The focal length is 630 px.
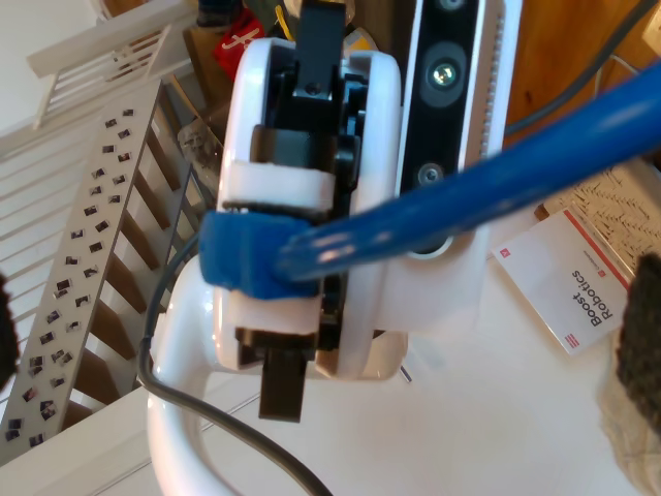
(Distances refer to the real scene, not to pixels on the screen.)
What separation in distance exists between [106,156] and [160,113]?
1.458 ft

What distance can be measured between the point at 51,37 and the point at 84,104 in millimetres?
425

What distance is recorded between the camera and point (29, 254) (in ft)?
11.62

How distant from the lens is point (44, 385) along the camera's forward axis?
2.75 meters

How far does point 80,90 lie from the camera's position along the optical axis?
133.45 inches

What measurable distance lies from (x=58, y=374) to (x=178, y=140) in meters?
1.71

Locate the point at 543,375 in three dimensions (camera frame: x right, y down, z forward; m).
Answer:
(0.501, 0.316, 1.541)

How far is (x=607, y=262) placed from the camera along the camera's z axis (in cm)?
153.5

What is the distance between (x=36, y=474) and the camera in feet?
5.50

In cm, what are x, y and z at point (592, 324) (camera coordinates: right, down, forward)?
(59.3, 18.5, 147.6)

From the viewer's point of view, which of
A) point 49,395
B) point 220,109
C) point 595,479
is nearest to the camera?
point 595,479

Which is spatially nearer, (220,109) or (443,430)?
(443,430)

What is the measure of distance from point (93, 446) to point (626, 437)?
52.76 inches

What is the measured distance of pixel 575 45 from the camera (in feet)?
6.35

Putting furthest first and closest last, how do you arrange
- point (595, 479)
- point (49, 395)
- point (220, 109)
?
point (220, 109) > point (49, 395) > point (595, 479)

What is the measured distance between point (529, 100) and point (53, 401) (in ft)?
7.53

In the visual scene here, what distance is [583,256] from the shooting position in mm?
1554

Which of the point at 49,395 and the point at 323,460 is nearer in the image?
the point at 323,460

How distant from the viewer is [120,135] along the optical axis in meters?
3.52

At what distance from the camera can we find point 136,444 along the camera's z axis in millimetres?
1678

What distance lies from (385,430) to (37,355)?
1970mm

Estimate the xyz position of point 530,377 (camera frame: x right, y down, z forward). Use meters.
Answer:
(0.469, 0.322, 1.544)
